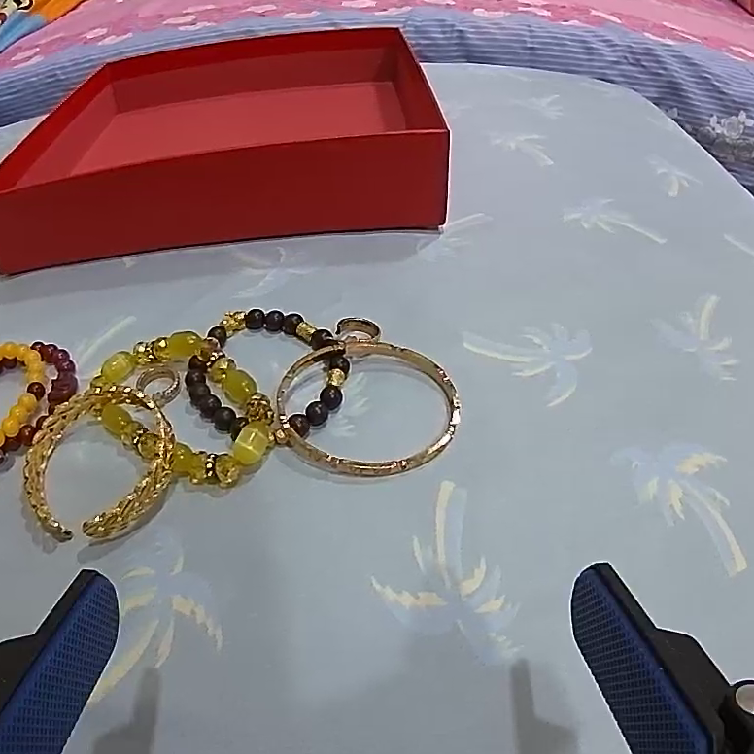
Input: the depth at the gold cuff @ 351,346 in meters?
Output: 0.22 m.
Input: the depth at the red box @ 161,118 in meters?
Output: 0.41 m.
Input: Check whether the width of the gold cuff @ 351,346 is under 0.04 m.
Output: No.
